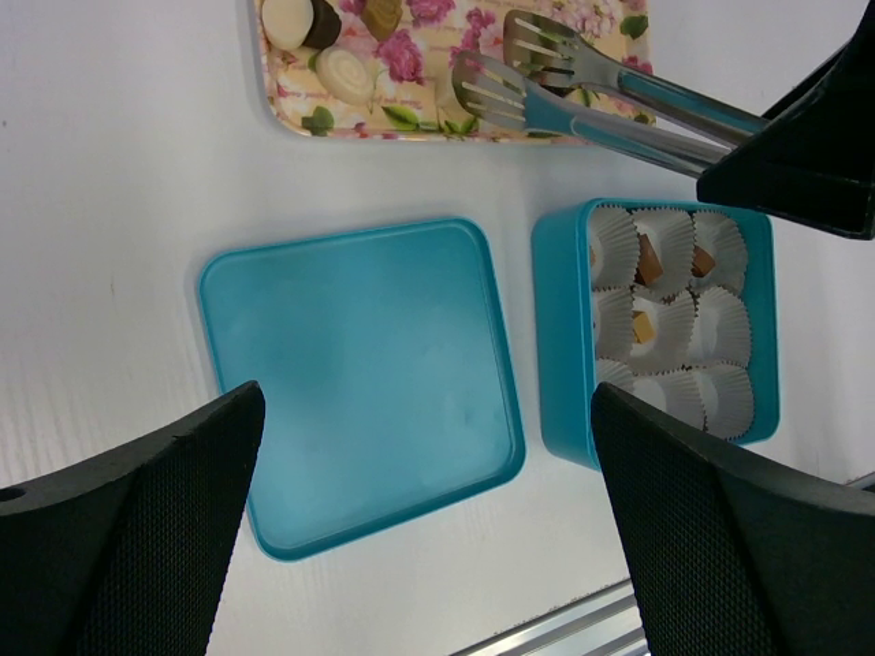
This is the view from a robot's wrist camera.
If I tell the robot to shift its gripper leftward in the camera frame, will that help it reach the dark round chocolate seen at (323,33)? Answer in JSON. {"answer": "yes"}
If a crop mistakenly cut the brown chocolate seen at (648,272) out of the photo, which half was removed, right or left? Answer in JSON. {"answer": "right"}
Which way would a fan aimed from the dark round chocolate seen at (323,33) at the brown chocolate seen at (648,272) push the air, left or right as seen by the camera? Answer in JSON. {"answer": "right"}
